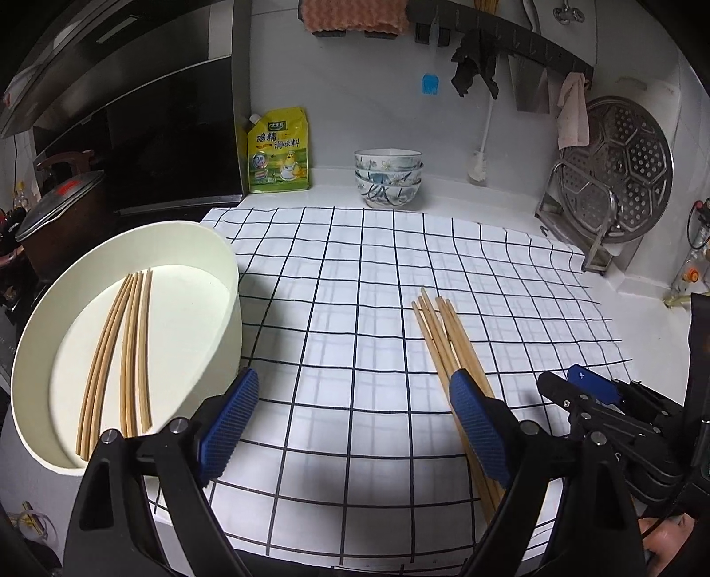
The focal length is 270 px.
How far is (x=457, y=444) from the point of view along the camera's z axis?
182 millimetres

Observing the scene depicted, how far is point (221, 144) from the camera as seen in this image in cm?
40.6

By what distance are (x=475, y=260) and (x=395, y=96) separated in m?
0.346

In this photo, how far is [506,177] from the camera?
1.636ft

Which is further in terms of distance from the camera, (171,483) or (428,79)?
(428,79)

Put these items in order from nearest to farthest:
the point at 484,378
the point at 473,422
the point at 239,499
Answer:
the point at 473,422
the point at 239,499
the point at 484,378

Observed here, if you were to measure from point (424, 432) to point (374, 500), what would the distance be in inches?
2.68

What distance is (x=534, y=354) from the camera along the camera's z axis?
0.249 metres

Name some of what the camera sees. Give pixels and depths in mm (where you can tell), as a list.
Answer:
- steamer plate (617, 178)
- pot (58, 213)
- checked cloth (364, 284): 314 mm
- cream oval container (222, 275): 257 mm
- yellow seasoning pouch (278, 151): 472 mm

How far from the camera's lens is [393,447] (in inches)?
7.14

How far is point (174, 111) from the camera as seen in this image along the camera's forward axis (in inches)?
13.44

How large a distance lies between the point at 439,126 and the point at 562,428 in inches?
21.06

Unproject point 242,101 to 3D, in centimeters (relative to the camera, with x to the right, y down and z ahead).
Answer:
(-21.4, -37.0, 38.3)

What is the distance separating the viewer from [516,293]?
1.052 ft

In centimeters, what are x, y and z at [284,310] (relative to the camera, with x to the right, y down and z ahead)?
(-7.4, 1.3, 27.9)

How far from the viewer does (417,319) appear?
0.276m

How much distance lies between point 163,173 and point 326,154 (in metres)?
0.359

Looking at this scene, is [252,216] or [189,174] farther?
[189,174]
